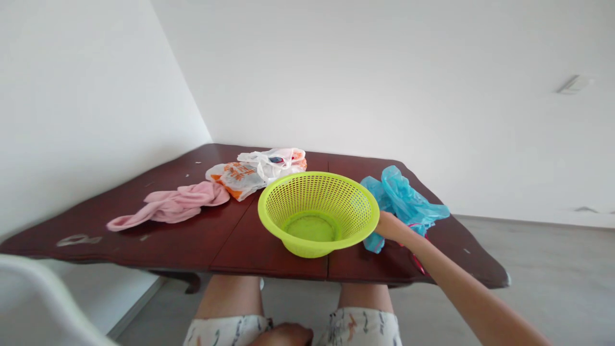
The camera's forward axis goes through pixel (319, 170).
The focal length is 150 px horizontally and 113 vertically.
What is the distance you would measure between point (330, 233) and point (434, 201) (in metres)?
0.577

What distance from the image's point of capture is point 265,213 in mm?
279

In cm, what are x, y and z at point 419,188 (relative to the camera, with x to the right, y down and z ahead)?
(50.2, 11.8, 75.1)

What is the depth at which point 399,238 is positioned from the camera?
1.251ft

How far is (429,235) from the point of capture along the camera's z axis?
52.5 cm

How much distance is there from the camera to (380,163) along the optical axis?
1081mm

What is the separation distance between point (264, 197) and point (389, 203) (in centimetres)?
51.9

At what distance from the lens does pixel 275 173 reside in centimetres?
58.0

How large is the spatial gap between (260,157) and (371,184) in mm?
509

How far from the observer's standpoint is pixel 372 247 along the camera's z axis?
402 millimetres

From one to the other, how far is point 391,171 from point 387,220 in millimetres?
336

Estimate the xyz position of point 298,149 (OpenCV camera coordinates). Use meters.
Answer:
(-0.094, -0.120, 0.643)

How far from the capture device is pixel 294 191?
1.408 feet

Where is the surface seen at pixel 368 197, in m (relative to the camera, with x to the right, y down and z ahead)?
(0.118, 0.087, 0.365)

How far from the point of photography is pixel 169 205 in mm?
433

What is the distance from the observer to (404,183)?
0.680m

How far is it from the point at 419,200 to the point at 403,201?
0.260ft
